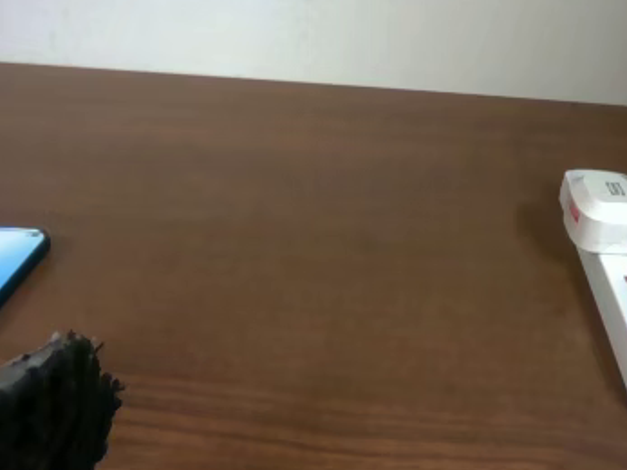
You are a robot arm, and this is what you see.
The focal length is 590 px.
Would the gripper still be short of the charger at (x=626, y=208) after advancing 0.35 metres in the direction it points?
No
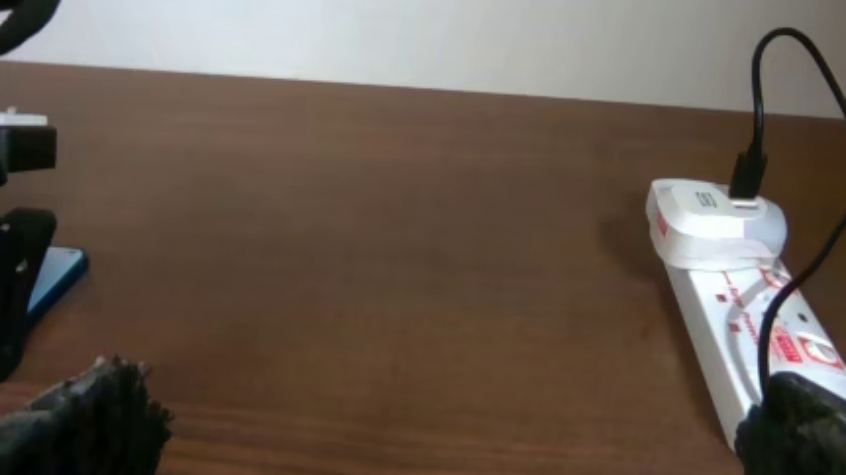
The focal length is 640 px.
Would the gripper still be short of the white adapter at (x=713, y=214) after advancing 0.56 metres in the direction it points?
No
